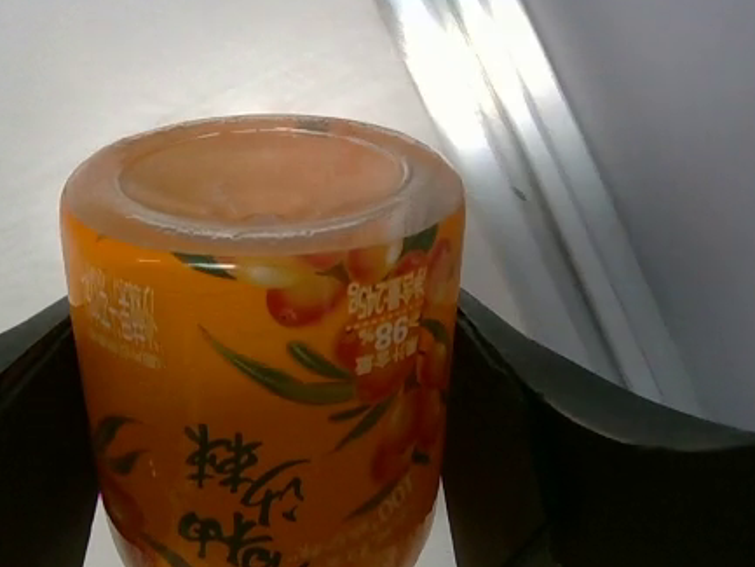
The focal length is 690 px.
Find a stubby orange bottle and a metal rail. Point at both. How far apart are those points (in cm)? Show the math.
Stubby orange bottle: at (264, 307), depth: about 8.6 cm
Metal rail: at (482, 79), depth: about 25.0 cm
Offset across the image: about 9.2 cm
Depth offset = 25.0 - 8.6 = 16.4 cm
Total distance = sqrt(offset across the image^2 + depth offset^2) = sqrt(9.2^2 + 16.4^2) = 18.8 cm
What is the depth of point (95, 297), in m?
0.096
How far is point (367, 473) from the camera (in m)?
0.100
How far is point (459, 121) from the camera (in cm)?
25.1
